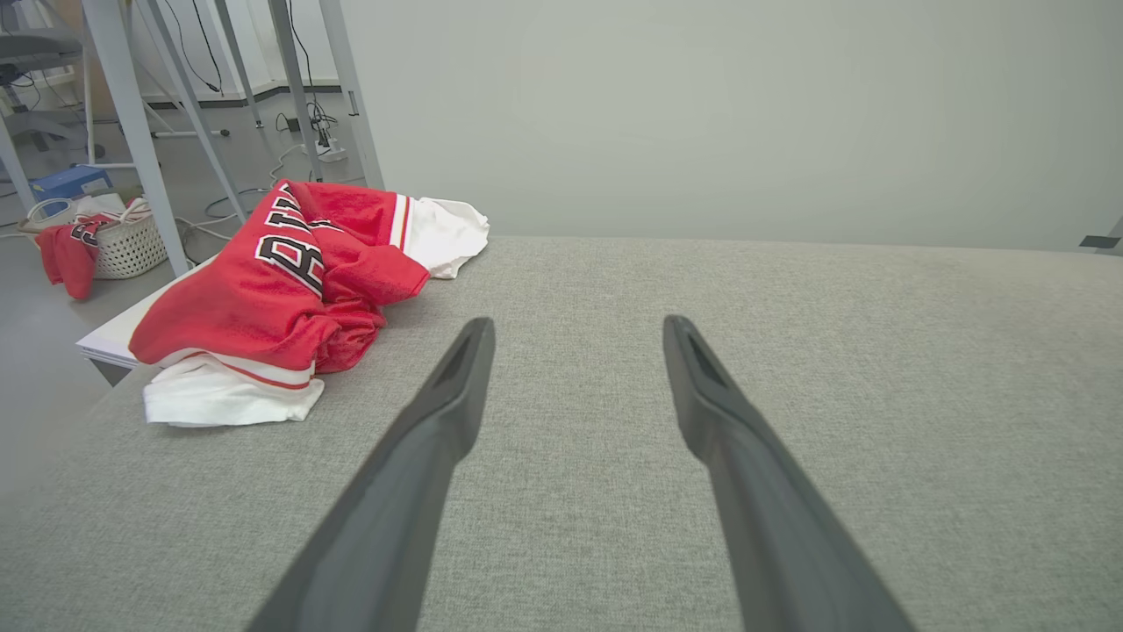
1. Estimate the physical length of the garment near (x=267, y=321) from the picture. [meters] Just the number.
0.244
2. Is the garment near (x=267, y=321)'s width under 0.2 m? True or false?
True
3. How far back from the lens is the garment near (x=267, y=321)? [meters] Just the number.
0.244
